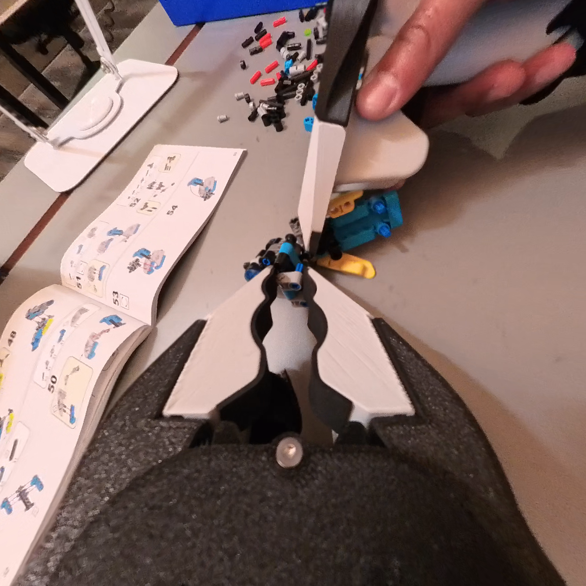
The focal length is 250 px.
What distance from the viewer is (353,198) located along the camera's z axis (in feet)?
0.462

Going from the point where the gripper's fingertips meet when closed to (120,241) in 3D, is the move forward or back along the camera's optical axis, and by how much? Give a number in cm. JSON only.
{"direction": "forward", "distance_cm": 7.3}

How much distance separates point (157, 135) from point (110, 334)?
0.814ft

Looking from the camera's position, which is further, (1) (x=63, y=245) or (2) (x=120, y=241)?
(1) (x=63, y=245)

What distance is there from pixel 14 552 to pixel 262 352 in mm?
236

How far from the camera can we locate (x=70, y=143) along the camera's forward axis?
1.107 ft

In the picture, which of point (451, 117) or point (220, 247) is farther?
point (220, 247)

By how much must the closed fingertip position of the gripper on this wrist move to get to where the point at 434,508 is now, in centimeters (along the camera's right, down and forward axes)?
(2.5, 5.3, -10.9)

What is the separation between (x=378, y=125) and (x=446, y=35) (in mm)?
35

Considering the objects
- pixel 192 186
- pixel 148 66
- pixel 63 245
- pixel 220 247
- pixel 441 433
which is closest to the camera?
pixel 441 433

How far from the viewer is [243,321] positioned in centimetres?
9.3

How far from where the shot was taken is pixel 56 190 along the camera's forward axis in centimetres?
30.4

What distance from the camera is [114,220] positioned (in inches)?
9.57

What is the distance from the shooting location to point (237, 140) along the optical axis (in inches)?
9.83

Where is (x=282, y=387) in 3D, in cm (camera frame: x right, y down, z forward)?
(-0.7, 5.9, 15.3)

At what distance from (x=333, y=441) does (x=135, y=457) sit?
0.110 m

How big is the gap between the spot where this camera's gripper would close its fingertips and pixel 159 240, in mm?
136

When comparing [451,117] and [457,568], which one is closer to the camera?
[457,568]

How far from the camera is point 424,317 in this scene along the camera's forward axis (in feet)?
0.477

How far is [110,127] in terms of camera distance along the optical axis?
323 millimetres

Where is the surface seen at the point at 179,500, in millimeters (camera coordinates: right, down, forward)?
(-21, 38, 45)

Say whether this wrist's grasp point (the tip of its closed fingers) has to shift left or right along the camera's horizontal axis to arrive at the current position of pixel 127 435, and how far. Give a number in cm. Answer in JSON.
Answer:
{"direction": "left", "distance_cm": 3.9}

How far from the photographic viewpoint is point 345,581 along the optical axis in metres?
0.037

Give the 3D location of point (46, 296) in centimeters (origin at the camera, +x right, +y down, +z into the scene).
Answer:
(-21.9, 0.3, 21.8)

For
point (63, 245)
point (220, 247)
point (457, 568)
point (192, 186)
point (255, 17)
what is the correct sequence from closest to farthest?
point (457, 568) < point (220, 247) < point (192, 186) < point (63, 245) < point (255, 17)

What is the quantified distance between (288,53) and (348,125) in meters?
0.235

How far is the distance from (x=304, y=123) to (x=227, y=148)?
80 mm
